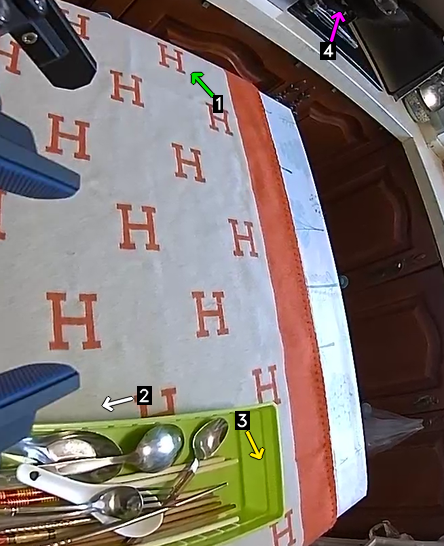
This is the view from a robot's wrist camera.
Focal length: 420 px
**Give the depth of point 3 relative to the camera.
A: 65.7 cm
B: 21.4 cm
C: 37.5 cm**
C

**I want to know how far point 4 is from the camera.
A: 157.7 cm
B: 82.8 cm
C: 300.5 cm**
B

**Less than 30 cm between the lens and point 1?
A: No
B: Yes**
A

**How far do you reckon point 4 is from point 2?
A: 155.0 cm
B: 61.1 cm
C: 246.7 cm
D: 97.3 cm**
D

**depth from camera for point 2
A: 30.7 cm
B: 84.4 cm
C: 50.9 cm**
A

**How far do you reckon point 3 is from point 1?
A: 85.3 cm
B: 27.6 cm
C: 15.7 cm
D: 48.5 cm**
D

